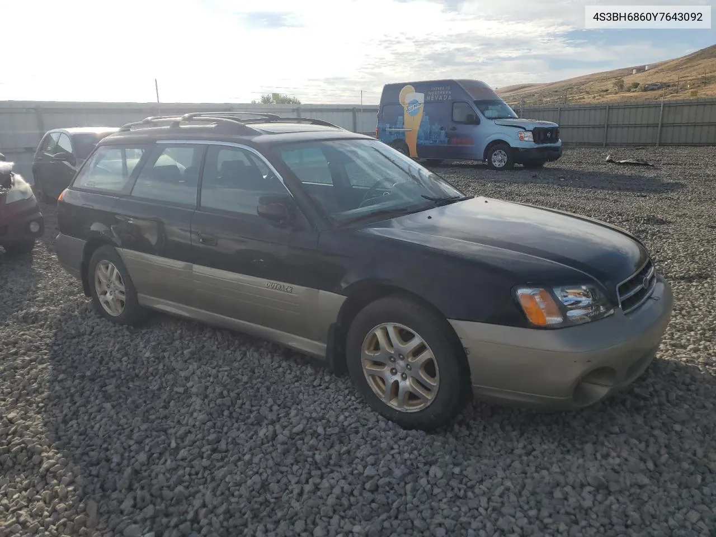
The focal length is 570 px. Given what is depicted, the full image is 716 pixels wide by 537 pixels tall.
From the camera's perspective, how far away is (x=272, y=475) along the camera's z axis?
287 centimetres

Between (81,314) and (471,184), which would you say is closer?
(81,314)

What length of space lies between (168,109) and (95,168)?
15162 mm

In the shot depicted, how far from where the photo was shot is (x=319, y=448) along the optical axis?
10.1 feet

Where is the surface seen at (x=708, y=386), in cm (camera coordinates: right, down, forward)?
(210, 71, 344)

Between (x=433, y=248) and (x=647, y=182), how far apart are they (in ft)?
38.7

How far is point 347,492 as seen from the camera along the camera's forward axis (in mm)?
2727

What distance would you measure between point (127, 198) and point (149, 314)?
38.7 inches

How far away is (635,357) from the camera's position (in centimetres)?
291

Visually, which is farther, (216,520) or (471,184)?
(471,184)

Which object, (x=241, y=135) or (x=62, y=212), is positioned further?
(x=62, y=212)

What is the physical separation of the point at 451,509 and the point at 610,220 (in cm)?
710

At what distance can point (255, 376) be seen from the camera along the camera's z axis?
12.9 ft

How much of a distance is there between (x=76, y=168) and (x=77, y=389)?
733 centimetres

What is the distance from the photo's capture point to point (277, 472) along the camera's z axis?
2898mm

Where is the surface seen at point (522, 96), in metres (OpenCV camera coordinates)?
(8.16, -8.52, 28.48)

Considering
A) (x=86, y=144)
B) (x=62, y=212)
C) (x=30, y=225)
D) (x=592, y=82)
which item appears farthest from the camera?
(x=592, y=82)

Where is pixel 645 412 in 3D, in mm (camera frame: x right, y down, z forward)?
(1602, 802, 3199)

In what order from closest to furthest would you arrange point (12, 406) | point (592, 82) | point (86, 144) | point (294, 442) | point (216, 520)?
point (216, 520)
point (294, 442)
point (12, 406)
point (86, 144)
point (592, 82)

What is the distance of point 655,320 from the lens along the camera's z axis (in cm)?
307

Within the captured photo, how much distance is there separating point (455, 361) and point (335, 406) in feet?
2.99

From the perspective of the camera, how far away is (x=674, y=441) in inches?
116

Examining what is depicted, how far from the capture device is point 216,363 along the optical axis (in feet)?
13.6
